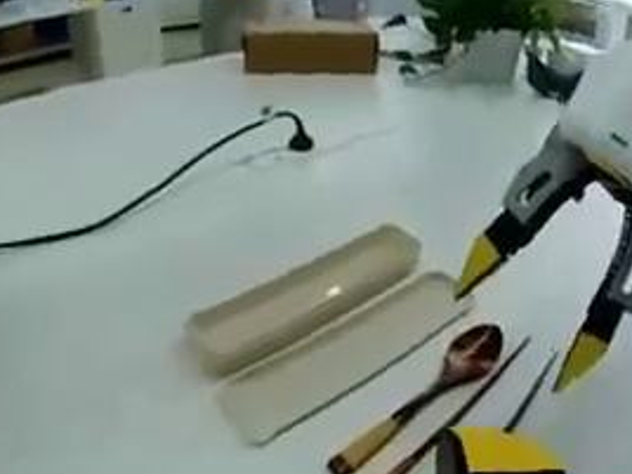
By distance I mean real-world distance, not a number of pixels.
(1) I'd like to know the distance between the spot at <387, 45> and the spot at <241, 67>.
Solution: 35.6 cm
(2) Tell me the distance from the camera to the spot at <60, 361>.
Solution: 35.0 cm
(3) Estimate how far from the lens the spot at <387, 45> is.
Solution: 111.4 cm
